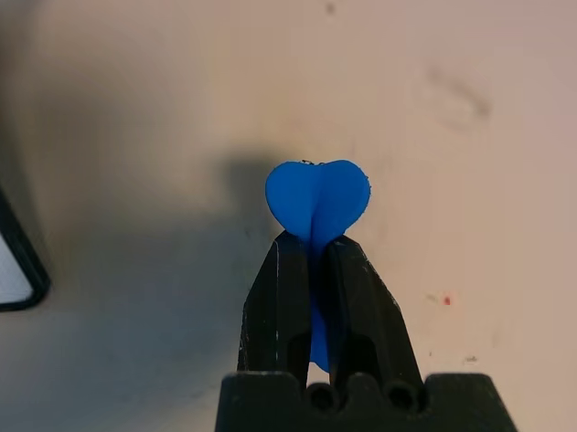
the spot at 20,23 vs the spot at 478,407, which is further away
A) the spot at 478,407
B) the spot at 20,23

B)

In this photo, does the spot at 68,279 lie less than 9cm from the point the shot was taken from?
A) Yes
B) No

B)

What's the range from the camera to the spot at 428,65?
A) 16cm
B) 28cm

A)

The spot at 477,103 is how far from the camera?
A) 46cm
B) 27cm
C) 16cm
D) 79cm

C)

How far into the scene is the spot at 293,50, counting from the camera?
A) 16cm
B) 7cm
C) 3cm
D) 2cm

A)

what is distance of the spot at 237,40 to the camera
A) 16cm
B) 29cm

A)

